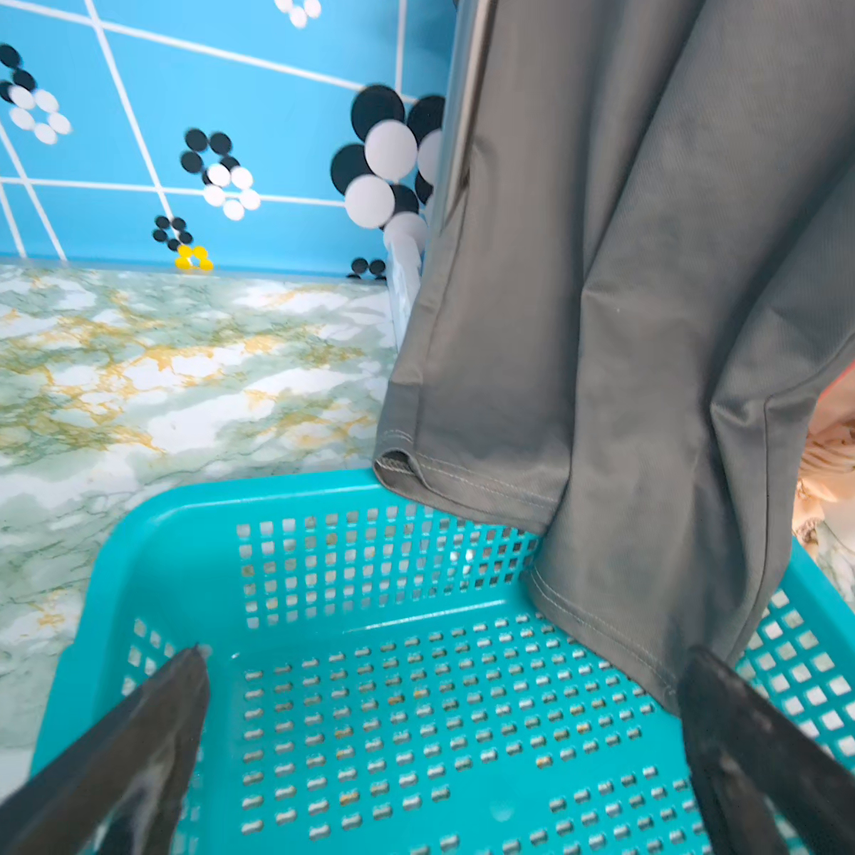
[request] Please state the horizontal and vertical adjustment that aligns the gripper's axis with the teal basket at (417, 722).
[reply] 8 mm left, 185 mm down.
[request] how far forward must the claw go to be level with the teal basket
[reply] Approximately 102 mm.
